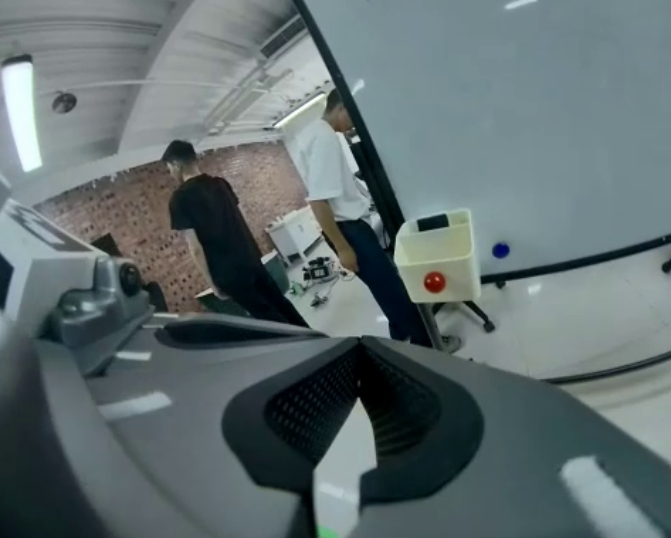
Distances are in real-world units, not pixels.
d(the spot at pixel (x=407, y=80), the spot at pixel (x=392, y=56))	5 centimeters.
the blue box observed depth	Not in view.
pixel of the eraser	(x=436, y=220)
